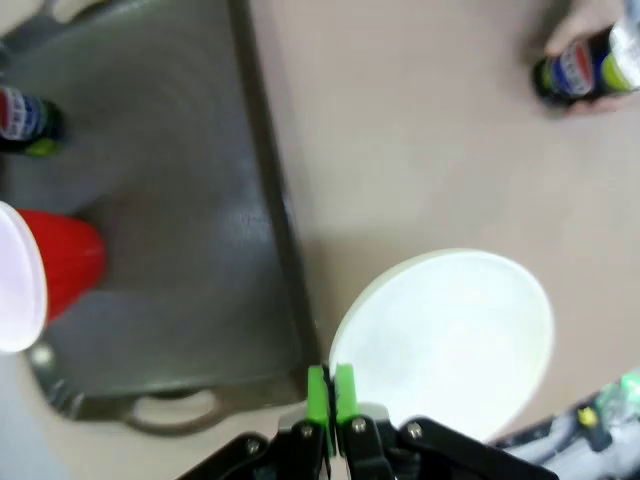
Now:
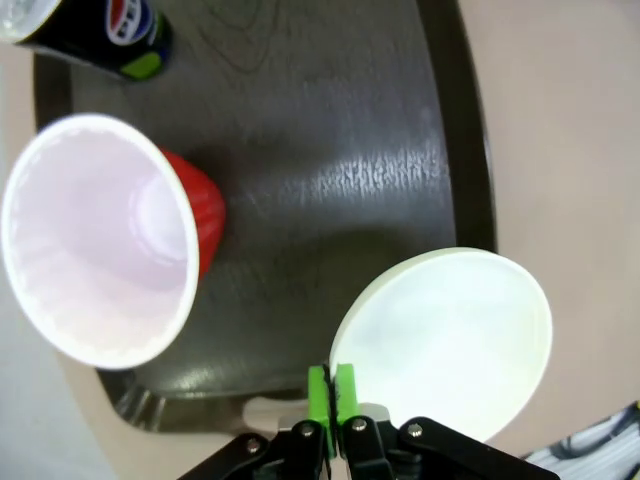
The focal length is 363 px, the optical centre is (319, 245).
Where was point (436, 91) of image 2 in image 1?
[255, 140]
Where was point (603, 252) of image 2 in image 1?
hidden
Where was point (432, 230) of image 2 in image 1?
[260, 259]
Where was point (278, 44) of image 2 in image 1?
[132, 119]
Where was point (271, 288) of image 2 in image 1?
[142, 309]
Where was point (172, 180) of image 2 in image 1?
[25, 242]
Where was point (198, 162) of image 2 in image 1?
[85, 215]
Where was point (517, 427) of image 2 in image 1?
hidden
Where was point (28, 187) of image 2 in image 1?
out of view
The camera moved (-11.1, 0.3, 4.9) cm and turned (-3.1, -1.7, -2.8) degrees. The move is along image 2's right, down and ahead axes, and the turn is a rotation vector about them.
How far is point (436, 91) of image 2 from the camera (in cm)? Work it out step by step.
Match in image 1: (255, 140)
Lens distortion: too large to triangulate
Depth ≈ 20.9 cm
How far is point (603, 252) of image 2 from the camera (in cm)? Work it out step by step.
Match in image 1: hidden, so can't triangulate
Depth ≈ 23.8 cm
